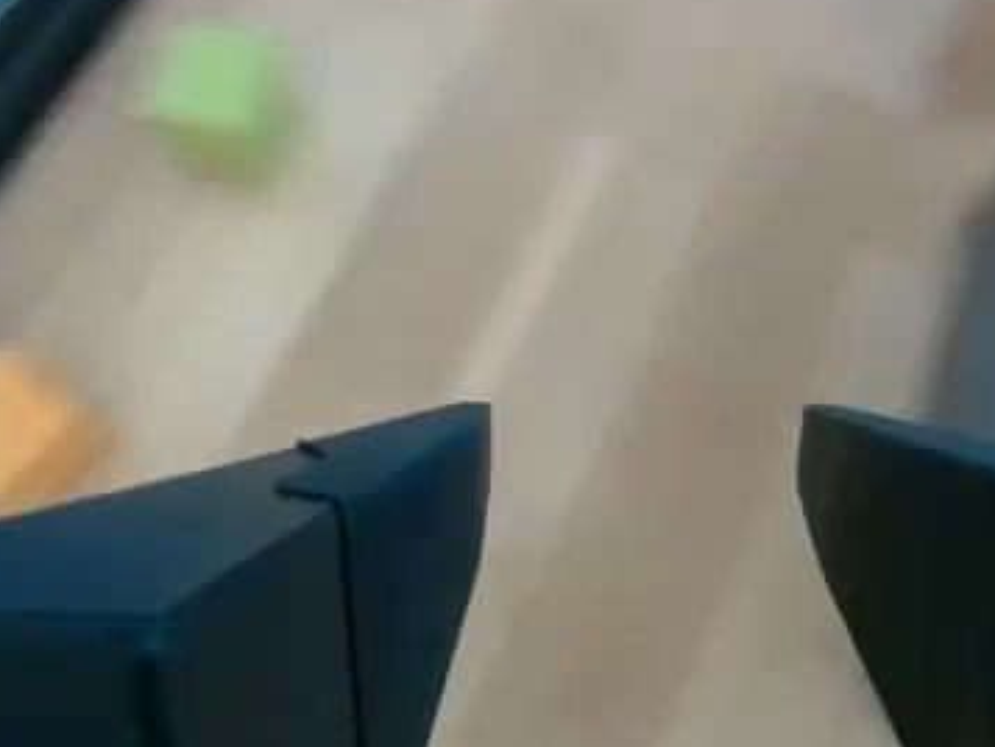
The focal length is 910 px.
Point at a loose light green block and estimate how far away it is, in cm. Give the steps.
Location: (224, 96)
Endpoints: (148, 82), (296, 122)
Size in the image = √((296 − 148)² + (122 − 82)²) = 153 px
True size ≈ 4.6 cm
Distance = focal length × true size ÷ size in the image = 910 × 4.6 ÷ 153 = 27.4 cm
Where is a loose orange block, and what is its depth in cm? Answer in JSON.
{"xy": [4, 427], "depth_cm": 22.7}
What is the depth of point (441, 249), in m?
0.280
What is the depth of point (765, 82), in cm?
30.7
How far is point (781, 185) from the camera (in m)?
0.297
